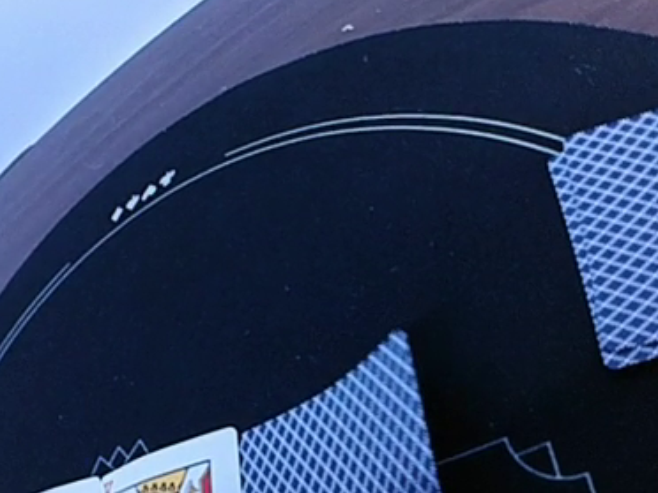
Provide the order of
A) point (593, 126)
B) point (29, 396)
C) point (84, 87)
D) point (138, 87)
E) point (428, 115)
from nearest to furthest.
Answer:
point (593, 126), point (428, 115), point (29, 396), point (138, 87), point (84, 87)

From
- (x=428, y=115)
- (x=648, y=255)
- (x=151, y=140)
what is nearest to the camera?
(x=648, y=255)

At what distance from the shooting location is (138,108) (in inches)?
13.16

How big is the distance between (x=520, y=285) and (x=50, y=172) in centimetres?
33.7

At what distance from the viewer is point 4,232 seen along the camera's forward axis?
14.53 inches

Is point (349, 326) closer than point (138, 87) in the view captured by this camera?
Yes

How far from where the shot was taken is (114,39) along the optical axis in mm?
417

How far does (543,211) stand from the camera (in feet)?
0.467

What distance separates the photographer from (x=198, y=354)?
18.4 cm

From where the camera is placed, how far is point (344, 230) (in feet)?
0.584

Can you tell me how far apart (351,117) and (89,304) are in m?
0.134

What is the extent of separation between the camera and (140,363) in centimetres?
20.0

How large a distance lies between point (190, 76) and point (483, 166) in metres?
0.209

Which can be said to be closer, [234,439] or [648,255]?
[648,255]

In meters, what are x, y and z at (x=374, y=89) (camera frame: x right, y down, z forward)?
(0.016, -0.056, 0.209)

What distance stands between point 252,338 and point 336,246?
0.121ft

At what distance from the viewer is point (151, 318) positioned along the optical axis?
210 mm

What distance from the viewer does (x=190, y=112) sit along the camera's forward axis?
0.930ft

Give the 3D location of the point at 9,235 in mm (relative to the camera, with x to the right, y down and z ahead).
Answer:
(-210, -10, 358)

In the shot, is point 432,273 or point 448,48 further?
point 448,48

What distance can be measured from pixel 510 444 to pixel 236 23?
28.4 centimetres

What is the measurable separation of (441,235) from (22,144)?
43.0 centimetres

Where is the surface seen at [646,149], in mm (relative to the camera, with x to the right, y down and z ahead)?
(78, -25, 133)
